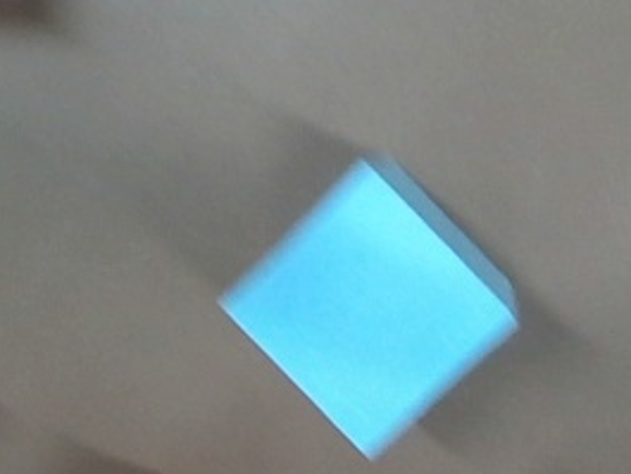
the spot at pixel <551, 201>–the spot at pixel <117, 363> distance (m)	0.163
camera range to the spot at pixel <379, 191> (m)	0.254
proximity winner the spot at pixel <313, 313> vs the spot at pixel <117, 363>	spot at pixel <313, 313>
the spot at pixel <563, 229> camera range (m)	0.305
depth to the spot at pixel <182, 136> (m)	0.326
the spot at pixel <551, 201> camera range (m)	0.305
distance camera to the spot at pixel <10, 177> (m)	0.338
